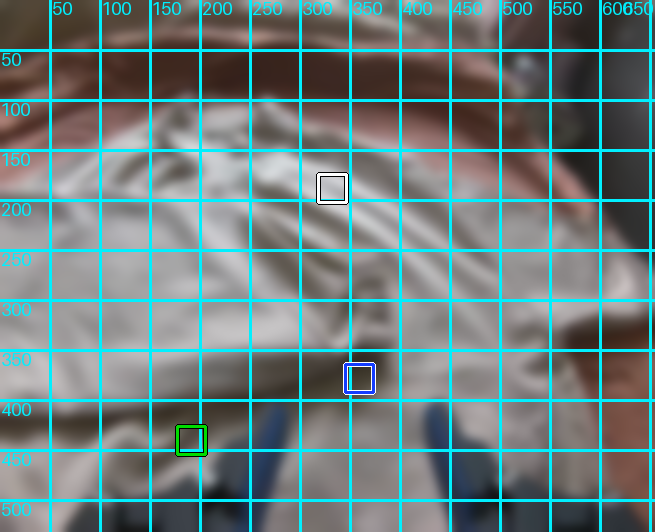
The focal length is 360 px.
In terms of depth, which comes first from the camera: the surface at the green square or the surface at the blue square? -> The surface at the green square
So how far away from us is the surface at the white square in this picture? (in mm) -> 422 mm
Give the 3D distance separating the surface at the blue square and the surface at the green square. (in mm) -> 138 mm
